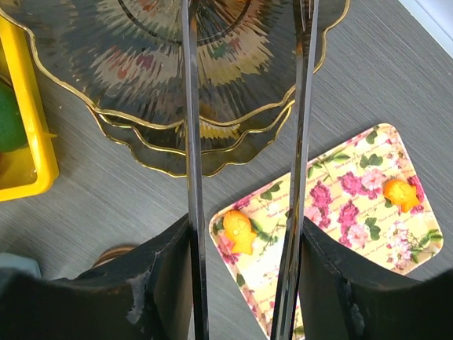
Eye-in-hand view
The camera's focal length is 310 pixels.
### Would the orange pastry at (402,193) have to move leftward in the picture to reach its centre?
yes

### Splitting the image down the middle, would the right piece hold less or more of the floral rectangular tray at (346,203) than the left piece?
more

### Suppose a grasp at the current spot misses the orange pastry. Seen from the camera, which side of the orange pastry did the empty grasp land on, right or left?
left

